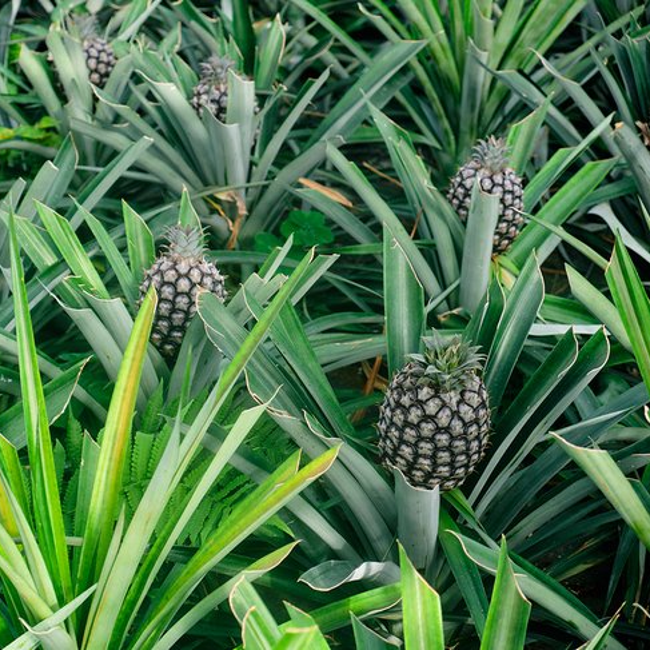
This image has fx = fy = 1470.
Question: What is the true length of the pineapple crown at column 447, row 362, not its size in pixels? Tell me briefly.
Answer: Approximately 0.3 feet.

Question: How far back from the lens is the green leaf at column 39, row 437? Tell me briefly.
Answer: Depth: 5.2 feet.

